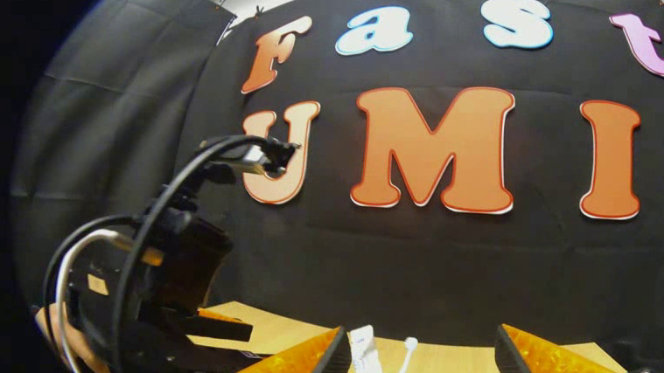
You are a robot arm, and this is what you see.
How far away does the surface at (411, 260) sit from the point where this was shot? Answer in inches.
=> Somewhere near 22.4 in.
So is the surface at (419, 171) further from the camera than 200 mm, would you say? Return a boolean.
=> True
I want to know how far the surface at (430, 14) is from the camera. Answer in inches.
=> About 23.5 in from the camera.
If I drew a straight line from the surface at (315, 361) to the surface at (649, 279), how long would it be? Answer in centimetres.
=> It's about 72.0 cm.
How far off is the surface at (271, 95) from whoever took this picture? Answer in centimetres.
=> Approximately 82.8 cm.
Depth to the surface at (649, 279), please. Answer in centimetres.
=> 26.5 cm from the camera.
